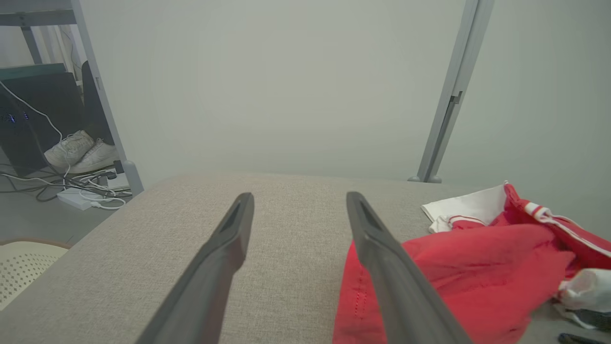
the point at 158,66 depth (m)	0.634
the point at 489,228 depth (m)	0.196
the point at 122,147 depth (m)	0.766
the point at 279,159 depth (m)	0.753
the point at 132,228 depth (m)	0.313
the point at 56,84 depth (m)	1.126
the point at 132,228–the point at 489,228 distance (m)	0.410
